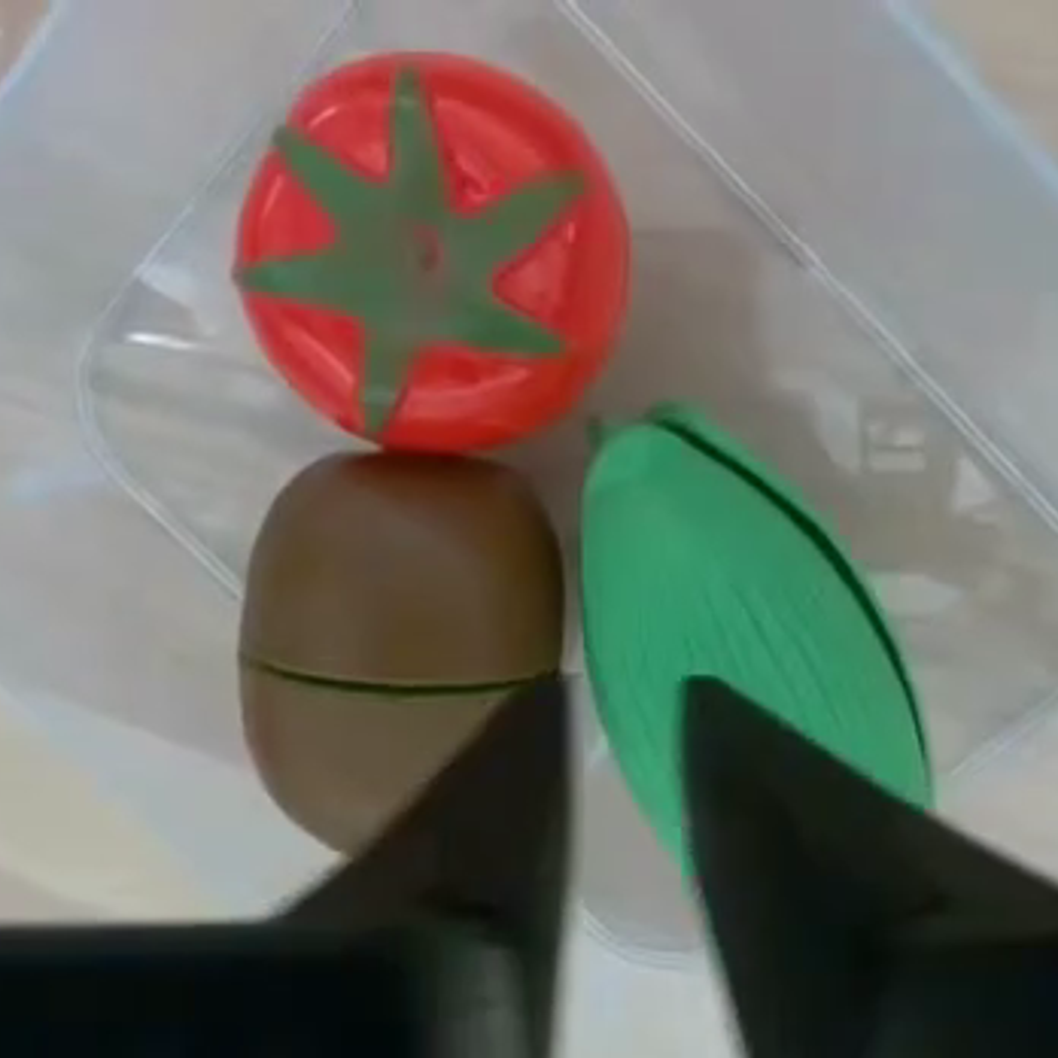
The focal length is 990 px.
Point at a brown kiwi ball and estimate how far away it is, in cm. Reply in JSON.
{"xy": [402, 579], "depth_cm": 13.3}
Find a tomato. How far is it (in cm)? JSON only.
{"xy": [430, 275], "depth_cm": 12.3}
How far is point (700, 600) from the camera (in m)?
0.132
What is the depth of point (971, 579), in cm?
17.2
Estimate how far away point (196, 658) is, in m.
0.196
